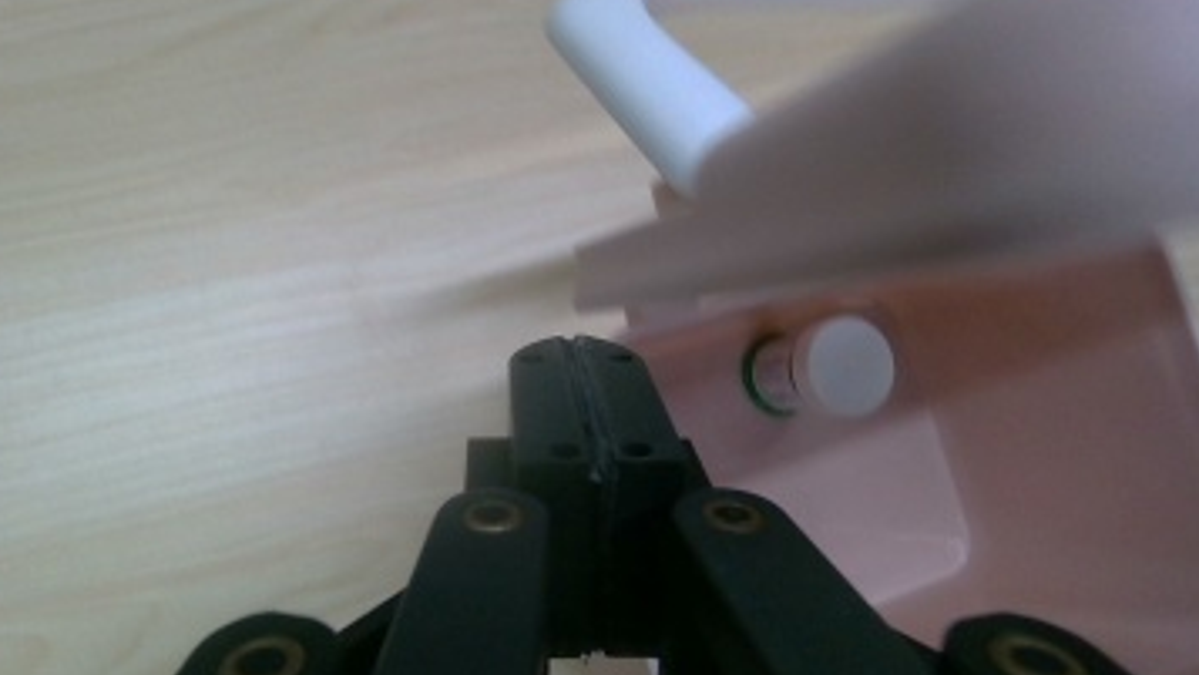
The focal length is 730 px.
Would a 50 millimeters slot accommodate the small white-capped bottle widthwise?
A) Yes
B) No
A)
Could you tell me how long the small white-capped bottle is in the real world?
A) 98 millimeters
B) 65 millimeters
B)
